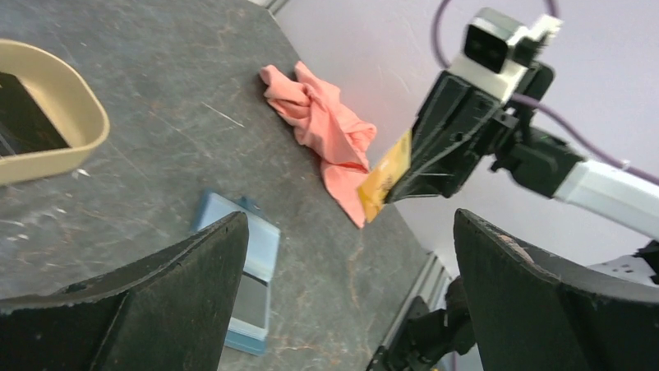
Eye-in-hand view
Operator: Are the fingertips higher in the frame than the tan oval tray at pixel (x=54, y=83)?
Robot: No
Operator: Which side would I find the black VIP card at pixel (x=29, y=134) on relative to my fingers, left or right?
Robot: left
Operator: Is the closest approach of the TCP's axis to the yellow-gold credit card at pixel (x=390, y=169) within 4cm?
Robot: No
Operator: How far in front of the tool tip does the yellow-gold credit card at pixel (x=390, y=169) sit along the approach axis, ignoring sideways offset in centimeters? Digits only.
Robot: 9.6
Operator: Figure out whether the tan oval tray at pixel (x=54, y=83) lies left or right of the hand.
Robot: left
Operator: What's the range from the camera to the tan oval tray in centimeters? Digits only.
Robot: 30.3
